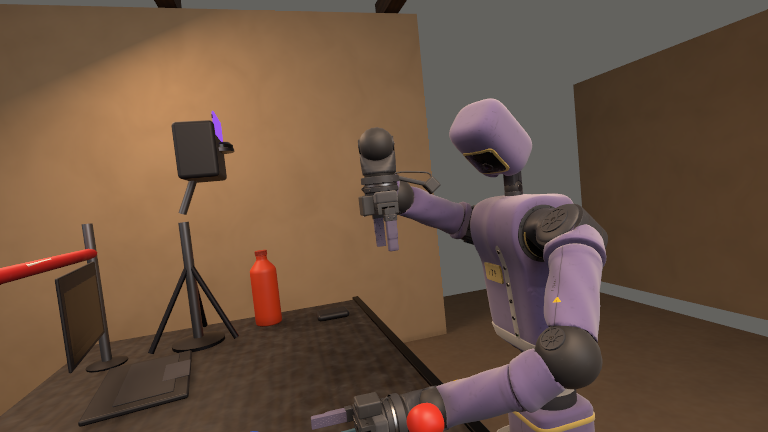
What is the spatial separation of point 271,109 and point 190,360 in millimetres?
2067

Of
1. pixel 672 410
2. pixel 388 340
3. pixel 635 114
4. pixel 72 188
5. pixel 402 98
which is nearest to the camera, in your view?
pixel 388 340

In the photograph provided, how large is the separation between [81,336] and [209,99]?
6.969 ft

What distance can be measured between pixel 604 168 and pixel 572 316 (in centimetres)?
427.7

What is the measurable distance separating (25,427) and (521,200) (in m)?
1.289

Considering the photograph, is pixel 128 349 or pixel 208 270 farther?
pixel 208 270

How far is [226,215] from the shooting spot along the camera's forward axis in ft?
9.386

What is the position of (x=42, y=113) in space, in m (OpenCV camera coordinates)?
(-2.148, -0.645, 2.543)

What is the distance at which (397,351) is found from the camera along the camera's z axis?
4.030ft

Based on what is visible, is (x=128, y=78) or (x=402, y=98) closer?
(x=128, y=78)

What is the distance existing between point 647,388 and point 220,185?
2919 millimetres

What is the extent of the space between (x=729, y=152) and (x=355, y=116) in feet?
9.431

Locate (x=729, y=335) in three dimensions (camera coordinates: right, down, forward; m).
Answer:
(2.383, 0.824, 2.789)

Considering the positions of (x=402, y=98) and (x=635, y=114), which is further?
(x=635, y=114)

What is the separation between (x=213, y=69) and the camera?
2809mm

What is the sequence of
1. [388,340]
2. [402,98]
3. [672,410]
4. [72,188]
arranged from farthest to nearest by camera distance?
[402,98], [72,188], [672,410], [388,340]

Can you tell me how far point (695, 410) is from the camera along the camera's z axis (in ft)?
6.538

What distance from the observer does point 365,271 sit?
3.154 meters

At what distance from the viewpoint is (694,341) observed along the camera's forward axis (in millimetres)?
2751

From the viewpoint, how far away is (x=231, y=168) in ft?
9.385

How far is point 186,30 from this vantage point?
2755 millimetres

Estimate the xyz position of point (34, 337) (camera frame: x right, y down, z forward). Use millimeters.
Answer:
(-2219, 771, 2567)

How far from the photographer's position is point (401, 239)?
10.590 feet
